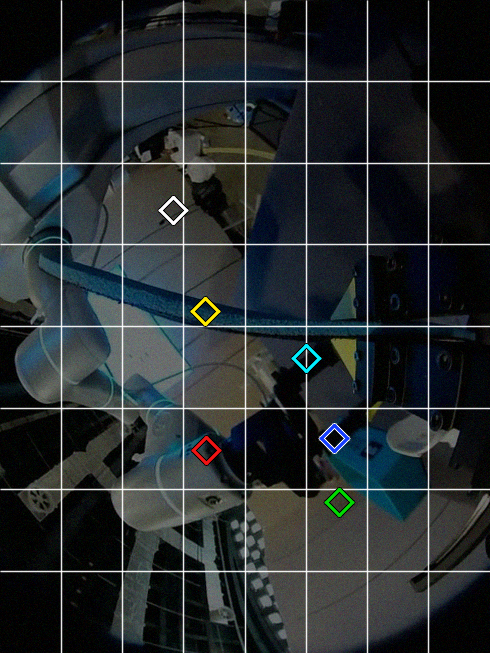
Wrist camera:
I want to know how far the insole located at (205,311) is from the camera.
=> Looks like 7.1 cm.
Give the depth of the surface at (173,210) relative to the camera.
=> About 207.7 cm from the camera.
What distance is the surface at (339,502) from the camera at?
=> Maybe 144.1 cm.
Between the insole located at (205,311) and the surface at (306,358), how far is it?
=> I get 16.7 cm.
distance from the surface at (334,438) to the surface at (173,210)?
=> approx 255.6 cm
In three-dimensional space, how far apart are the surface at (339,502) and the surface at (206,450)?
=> roughly 219.0 cm
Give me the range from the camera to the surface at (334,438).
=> Close to 22.4 cm.
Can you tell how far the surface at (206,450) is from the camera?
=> Its depth is about 19.7 cm.
